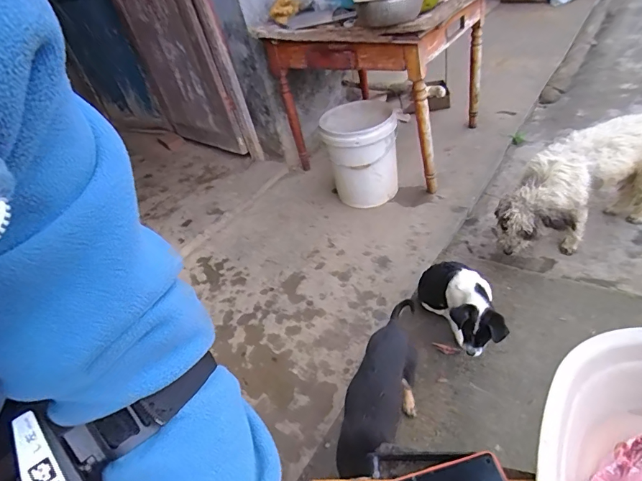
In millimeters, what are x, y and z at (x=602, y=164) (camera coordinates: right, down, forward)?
(911, -247, 1310)

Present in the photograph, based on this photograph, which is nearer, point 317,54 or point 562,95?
point 317,54

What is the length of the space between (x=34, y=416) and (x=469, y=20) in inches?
79.80

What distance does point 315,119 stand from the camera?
2.249m

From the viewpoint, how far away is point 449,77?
91.38 inches

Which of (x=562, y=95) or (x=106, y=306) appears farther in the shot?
(x=562, y=95)

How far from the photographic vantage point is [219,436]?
0.265m

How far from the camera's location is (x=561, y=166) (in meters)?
1.285

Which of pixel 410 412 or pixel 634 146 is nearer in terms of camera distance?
pixel 410 412

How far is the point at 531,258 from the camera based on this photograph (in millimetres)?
1510

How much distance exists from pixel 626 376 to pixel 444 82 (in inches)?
89.87

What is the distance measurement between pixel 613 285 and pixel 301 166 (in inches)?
59.36

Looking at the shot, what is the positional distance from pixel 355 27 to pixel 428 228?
802 millimetres

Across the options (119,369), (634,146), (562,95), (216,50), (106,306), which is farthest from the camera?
(562,95)

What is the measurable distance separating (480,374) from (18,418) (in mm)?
1130

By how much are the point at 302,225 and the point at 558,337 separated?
1.098 m

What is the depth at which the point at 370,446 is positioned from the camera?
77.6 centimetres

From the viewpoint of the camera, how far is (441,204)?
178.1 centimetres

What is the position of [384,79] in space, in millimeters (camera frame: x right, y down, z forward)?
(399, -1010, 2601)

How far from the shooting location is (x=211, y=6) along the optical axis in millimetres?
1891

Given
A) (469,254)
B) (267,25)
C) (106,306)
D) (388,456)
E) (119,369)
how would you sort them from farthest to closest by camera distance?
1. (267,25)
2. (469,254)
3. (388,456)
4. (119,369)
5. (106,306)

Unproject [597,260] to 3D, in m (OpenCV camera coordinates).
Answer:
(0.968, 0.069, 1.418)

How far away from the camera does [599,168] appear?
1313 mm
